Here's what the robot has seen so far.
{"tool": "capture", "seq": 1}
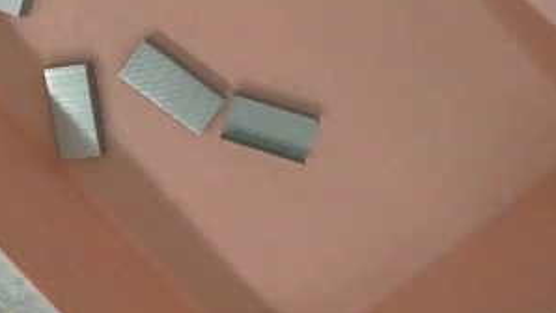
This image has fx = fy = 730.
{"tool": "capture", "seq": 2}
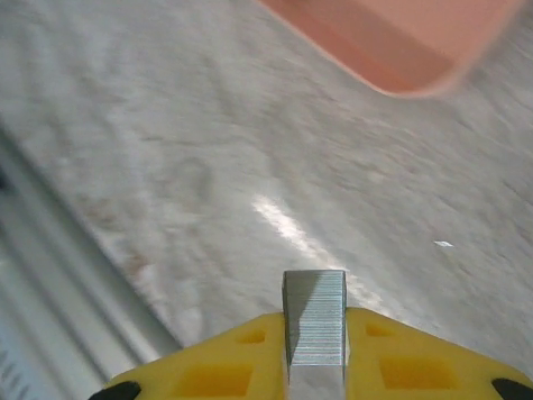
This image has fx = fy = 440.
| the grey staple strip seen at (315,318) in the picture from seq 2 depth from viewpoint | 3.4 inches |
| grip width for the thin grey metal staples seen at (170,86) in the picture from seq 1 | 0.5 inches |
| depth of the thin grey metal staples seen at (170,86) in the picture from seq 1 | 7.7 inches |
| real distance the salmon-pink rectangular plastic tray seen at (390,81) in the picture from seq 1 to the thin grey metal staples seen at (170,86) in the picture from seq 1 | 2.3 inches |
